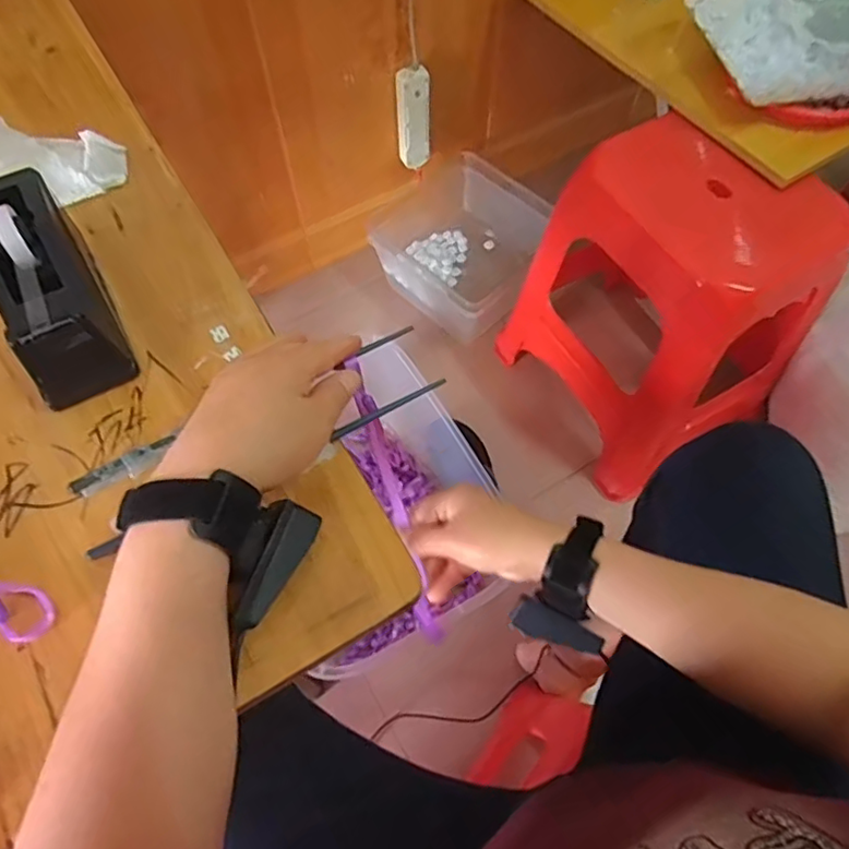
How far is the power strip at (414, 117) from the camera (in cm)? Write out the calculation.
Edge pixels: (412, 64), (412, 170)
Actual size: about 20.0 cm
Size in the image = 170 - 64 = 106 px
Focal length: about 630 px
Depth = focal length * actual size / size in the image = 630 * 20.0 / 106 = 118.9 cm
